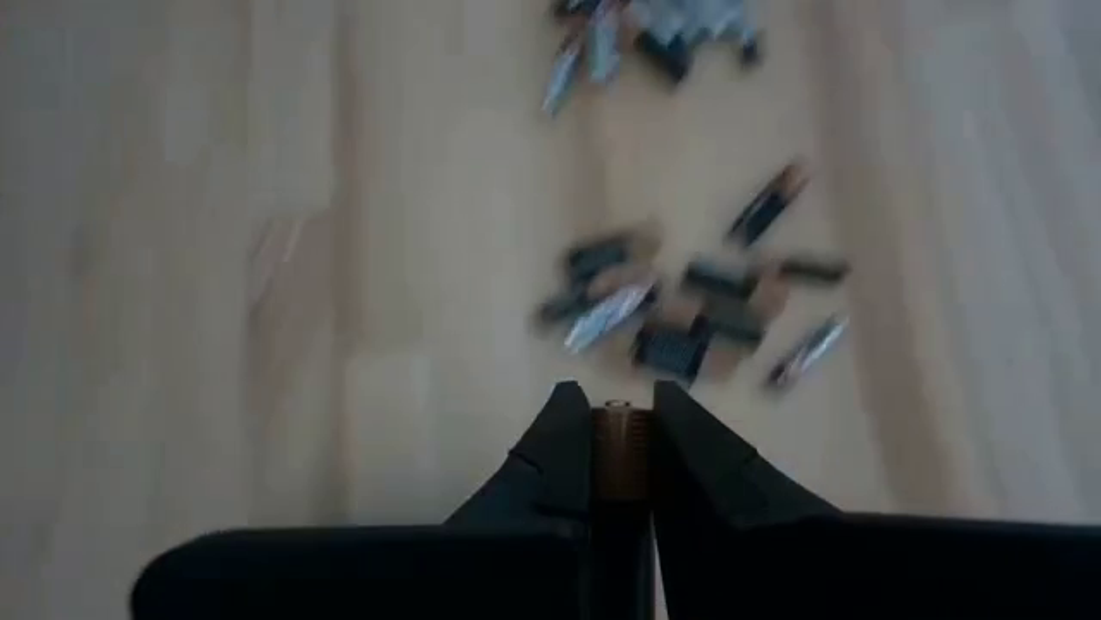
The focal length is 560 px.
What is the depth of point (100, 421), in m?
0.275
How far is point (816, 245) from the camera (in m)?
0.275
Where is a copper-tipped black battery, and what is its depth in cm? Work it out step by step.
Location: (785, 186)
Endpoints: (734, 240), (805, 169)
Size in pixels = sqrt((805 - 734)**2 + (240 - 169)**2) = 100 px
Actual size ~ 5.2 cm
Depth = focal length * actual size / size in pixels = 560 * 5.2 / 100 = 29.1 cm
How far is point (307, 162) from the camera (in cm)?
29.4
